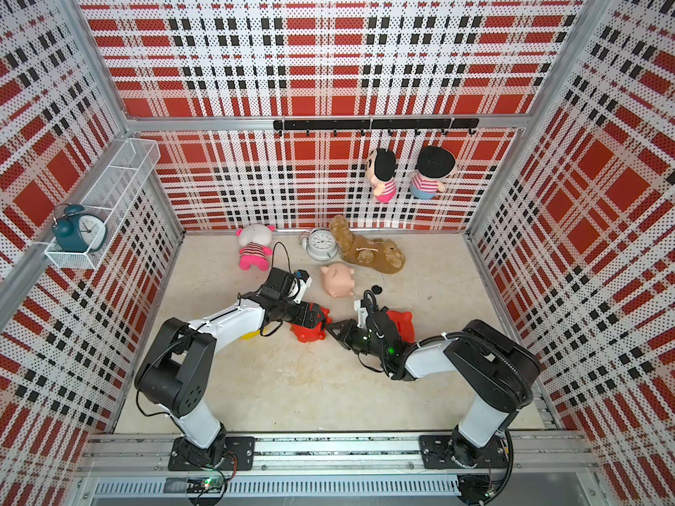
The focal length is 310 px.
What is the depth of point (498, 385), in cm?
46.6
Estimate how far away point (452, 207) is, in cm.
120.6
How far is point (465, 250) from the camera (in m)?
1.198
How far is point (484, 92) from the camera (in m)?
0.865
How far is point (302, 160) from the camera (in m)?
1.048
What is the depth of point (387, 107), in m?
0.902
